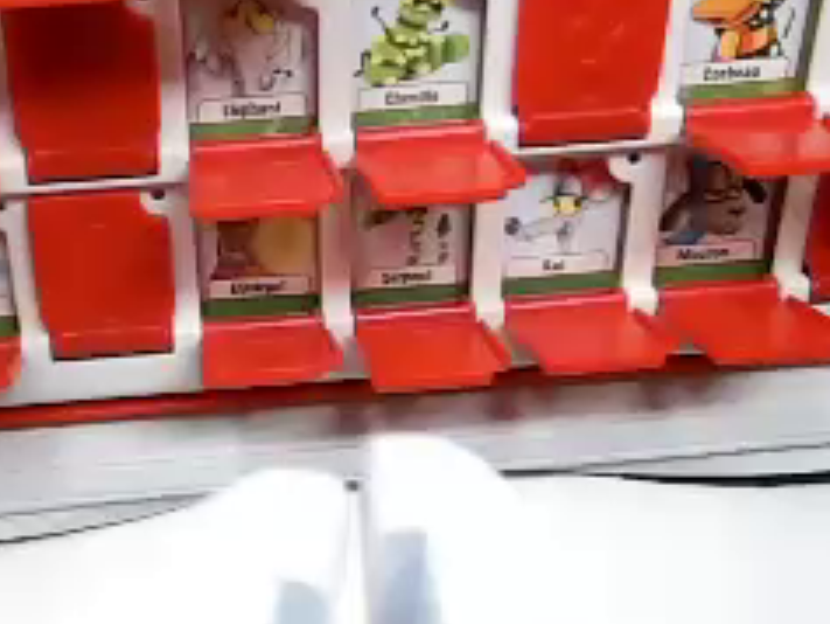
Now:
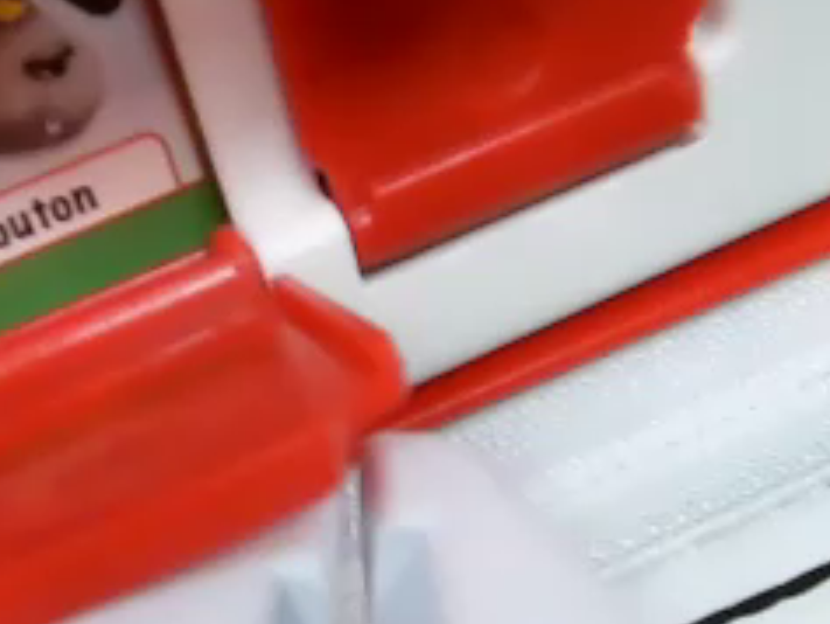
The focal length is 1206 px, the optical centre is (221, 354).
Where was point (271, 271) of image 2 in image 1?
[786, 290]
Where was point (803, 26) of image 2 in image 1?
out of view
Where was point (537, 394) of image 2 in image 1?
out of view
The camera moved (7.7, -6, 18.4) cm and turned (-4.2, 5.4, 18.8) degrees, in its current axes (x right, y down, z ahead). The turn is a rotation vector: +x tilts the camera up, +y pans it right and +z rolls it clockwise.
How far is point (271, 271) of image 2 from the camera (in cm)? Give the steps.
Same point in image 1: (786, 290)
Lens distortion: small
Without the rotation = (786, 290) rotated by (4.2, -5.4, -18.8) degrees = (598, 50)
Shift in x = 598 - 271 = 327 px
Pixels from centre = 598 - 221 = 377 px
Depth = (focal length · move right - pixels from centre · move ahead) / shift = (1206 · 7.7 - 377 · 18.4) / 327 = (9286.2 - 6936.8) / 327 = 2349.4 / 327 = 7.2 cm
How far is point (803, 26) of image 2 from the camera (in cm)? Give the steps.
Same point in image 1: out of view, so can't triangulate
Estimated depth ≈ 8.2 cm
